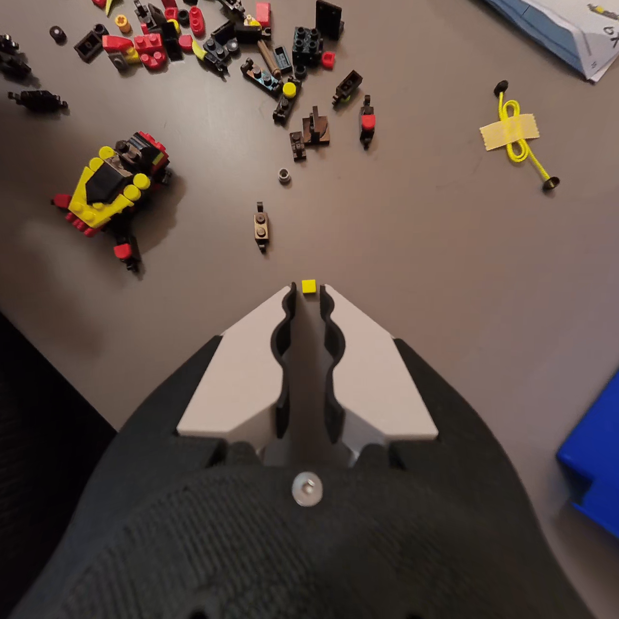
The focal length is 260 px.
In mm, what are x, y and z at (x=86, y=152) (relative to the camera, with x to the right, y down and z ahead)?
(-138, -97, 162)

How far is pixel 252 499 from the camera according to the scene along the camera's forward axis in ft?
0.159

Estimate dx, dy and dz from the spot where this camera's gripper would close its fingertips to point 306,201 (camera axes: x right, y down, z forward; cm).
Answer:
(-0.2, -5.3, 0.8)

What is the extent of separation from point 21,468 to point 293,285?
0.173 meters

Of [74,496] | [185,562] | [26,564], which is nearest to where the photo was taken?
[185,562]

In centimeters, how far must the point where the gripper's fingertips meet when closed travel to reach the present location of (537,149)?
16.6

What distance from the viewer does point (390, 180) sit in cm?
16.1

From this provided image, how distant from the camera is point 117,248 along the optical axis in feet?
0.485

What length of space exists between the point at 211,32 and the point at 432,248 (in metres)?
0.197

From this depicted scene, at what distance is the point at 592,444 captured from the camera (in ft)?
0.448

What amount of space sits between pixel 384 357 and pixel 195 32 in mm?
227

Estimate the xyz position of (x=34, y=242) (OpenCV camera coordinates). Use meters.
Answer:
(-0.168, -0.041, 0.158)

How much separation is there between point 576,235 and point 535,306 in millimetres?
51

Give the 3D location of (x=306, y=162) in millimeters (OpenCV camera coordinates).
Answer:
(-2, -92, 162)

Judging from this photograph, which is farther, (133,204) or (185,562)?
(133,204)

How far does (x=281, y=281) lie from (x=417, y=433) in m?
0.114

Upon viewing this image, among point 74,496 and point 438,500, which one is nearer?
point 438,500

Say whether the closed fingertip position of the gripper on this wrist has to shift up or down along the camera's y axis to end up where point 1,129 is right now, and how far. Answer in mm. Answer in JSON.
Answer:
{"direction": "up", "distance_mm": 98}

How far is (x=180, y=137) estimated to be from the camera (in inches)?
6.39

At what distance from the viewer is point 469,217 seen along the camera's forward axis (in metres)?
0.160

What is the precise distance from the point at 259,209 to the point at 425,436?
14.0 centimetres

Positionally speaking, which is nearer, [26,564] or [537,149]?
[26,564]

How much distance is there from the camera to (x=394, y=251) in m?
0.159

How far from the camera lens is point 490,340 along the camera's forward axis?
155 mm

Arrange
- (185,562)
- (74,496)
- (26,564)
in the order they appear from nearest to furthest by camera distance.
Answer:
(185,562), (26,564), (74,496)

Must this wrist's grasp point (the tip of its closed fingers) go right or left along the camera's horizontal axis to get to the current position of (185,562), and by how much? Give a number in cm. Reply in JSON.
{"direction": "left", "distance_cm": 2.0}

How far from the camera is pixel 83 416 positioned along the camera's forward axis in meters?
0.161
